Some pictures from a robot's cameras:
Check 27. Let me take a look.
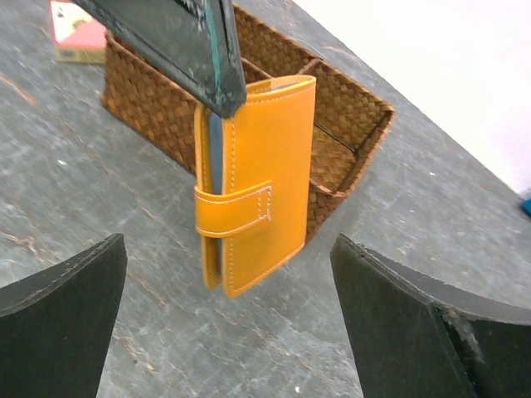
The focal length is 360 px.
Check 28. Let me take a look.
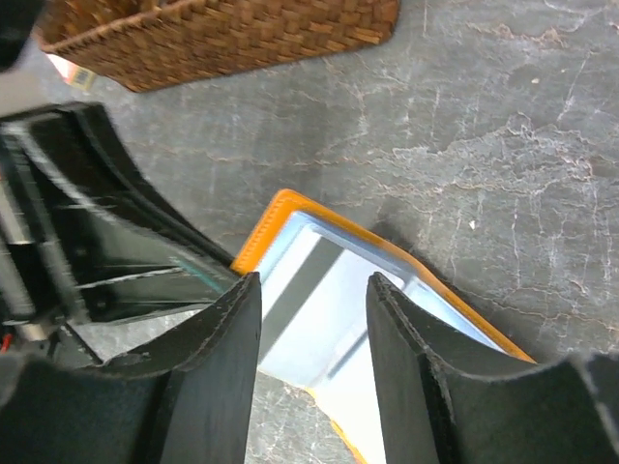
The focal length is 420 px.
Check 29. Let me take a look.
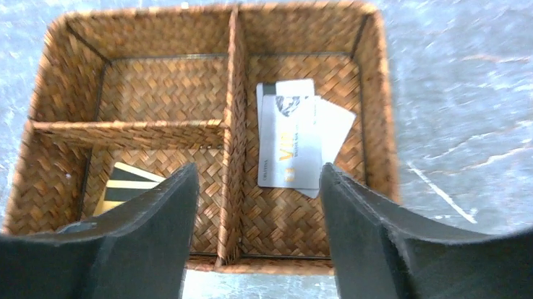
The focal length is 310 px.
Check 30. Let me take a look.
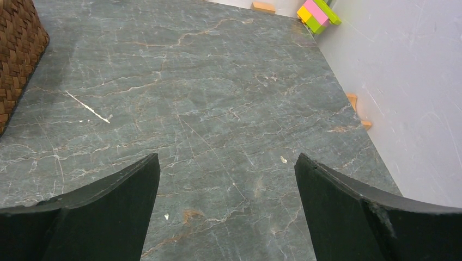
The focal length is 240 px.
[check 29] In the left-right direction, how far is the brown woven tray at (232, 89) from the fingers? About 2.0 centimeters left, I think.
